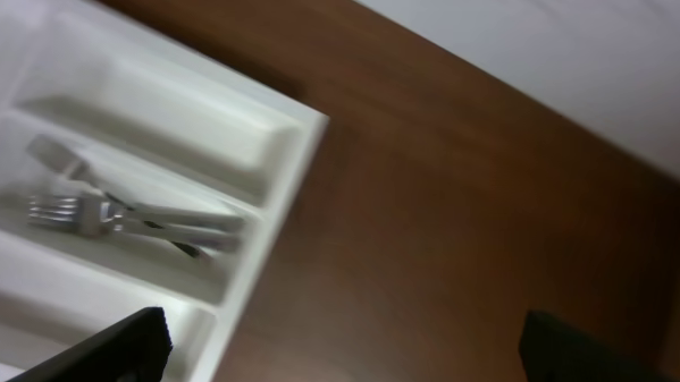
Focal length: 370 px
Query: What's the distance from my viewpoint to the spot at <377, 371> (cm)? Round it. Digits only.
Result: 43
Query: Can you tell how much farther the camera is from the spot at <570, 124> than from the spot at <40, 187> (cm)? Round it. Digits only.
Result: 16
Query: How far back from the lens is the spot at <466, 356> (cm)? Round it. Digits only.
Result: 46
Query: In three-dimensional space, how far apart are the spot at <466, 356> and the spot at <273, 54> (cm)? Round it. Digits only.
Result: 44
Query: Need depth of the spot at <618, 293> from the camera. Use cm. Round it. Digits only.
Result: 52
